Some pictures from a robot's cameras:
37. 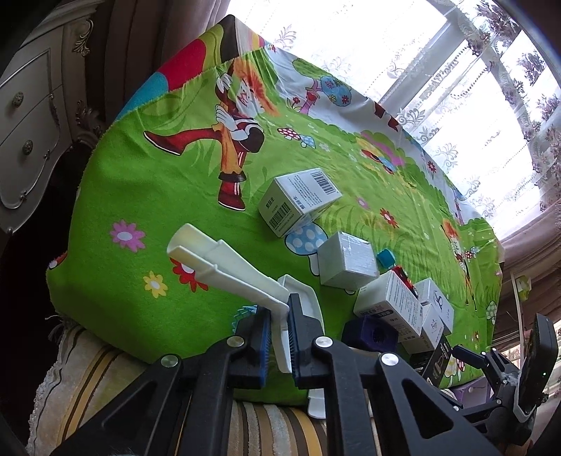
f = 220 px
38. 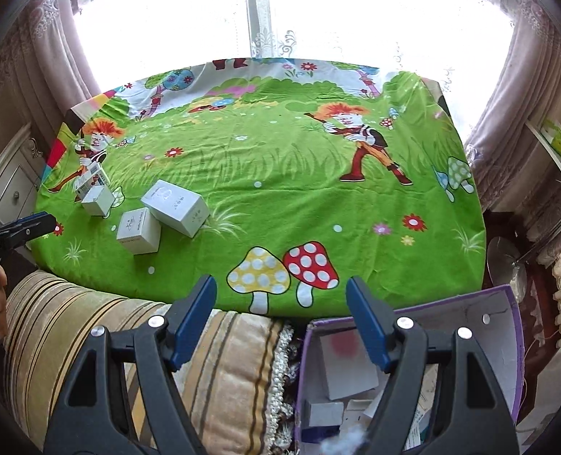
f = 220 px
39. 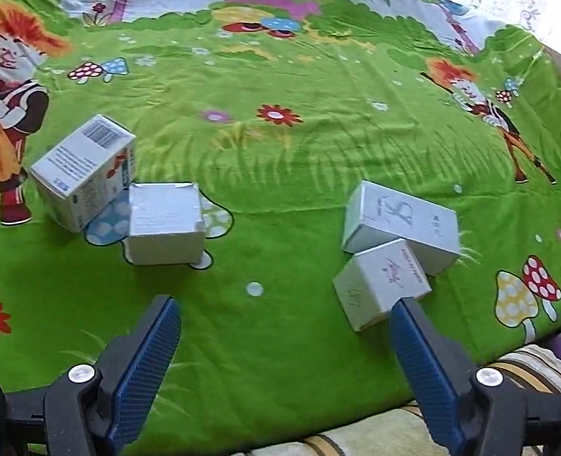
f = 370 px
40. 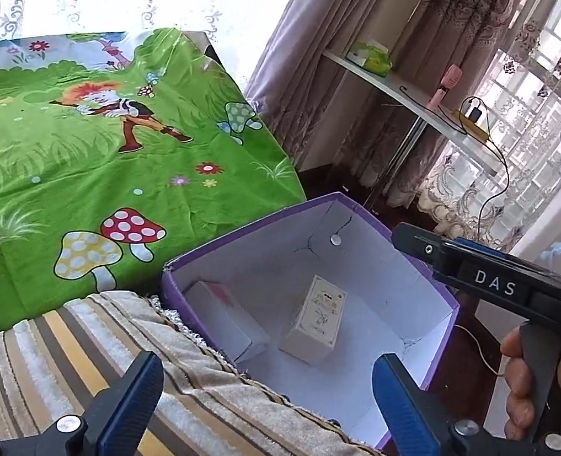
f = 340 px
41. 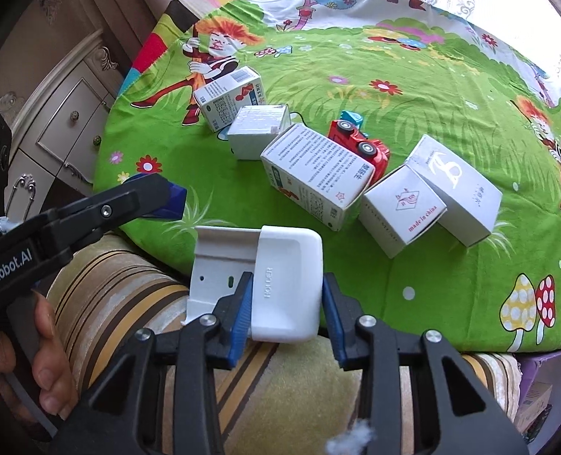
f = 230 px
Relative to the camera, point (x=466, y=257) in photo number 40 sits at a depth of 147 mm.
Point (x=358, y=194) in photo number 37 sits 293 mm from the camera.
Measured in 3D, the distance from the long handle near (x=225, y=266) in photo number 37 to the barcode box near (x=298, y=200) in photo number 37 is 108 mm.
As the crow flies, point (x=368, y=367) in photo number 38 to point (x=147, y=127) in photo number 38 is 637 mm.
